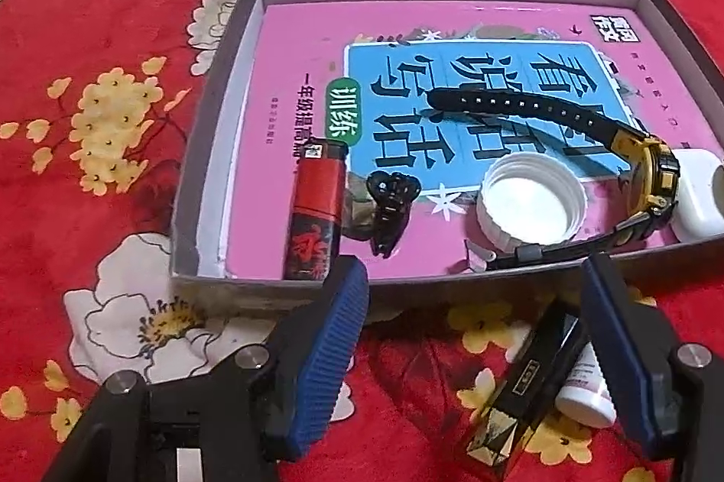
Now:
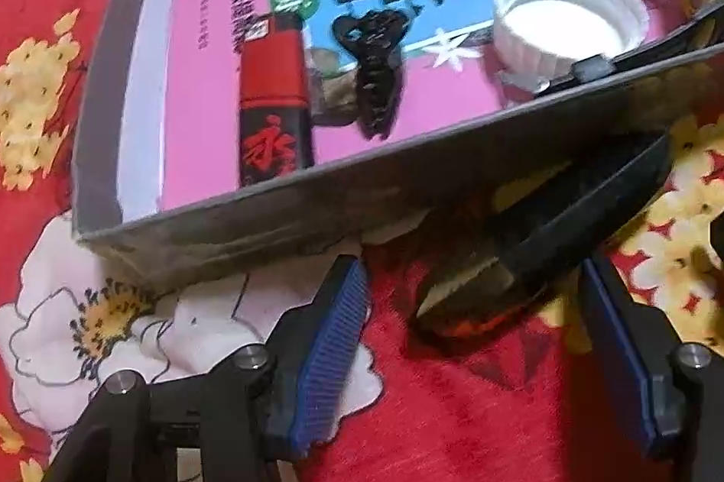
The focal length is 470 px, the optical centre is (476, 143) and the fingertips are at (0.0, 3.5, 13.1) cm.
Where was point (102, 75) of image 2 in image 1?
[195, 149]
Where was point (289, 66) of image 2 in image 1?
[331, 189]
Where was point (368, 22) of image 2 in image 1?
[392, 181]
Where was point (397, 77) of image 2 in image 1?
[404, 216]
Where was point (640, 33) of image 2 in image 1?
[577, 227]
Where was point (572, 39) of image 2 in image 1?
[527, 221]
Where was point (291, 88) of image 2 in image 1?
[331, 207]
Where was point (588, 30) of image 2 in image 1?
[543, 215]
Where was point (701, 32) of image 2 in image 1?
[621, 238]
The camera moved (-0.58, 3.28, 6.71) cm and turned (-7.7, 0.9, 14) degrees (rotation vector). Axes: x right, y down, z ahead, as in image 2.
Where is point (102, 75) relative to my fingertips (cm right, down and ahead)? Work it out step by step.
In image 1: (195, 149)
Lens distortion: too large to triangulate
Depth ≈ 11.7 cm
Right of the camera ≈ -12.3 cm
Down from the camera ≈ -2.3 cm
From the fingertips = (right, down, depth) - fingertips = (-12.3, -2.3, 11.7) - (0.0, 3.5, 13.1) = (-12.3, -5.8, -1.4) cm
Would the fingertips close on that exact spot? no
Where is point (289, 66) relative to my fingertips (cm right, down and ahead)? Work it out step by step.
In image 1: (331, 189)
Lens distortion: too large to triangulate
Depth ≈ 13.6 cm
Right of the camera ≈ -5.8 cm
Down from the camera ≈ -2.4 cm
From the fingertips = (right, down, depth) - fingertips = (-5.8, -2.4, 13.6) - (0.0, 3.5, 13.1) = (-5.8, -5.9, 0.5) cm
Would the fingertips close on that exact spot? no
